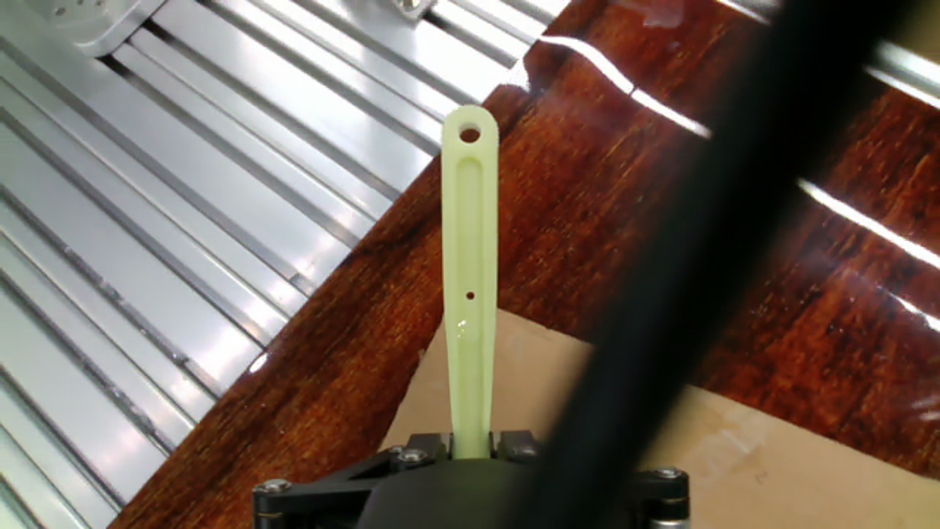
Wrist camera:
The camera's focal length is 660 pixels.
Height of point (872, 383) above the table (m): 0.00
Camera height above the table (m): 0.36
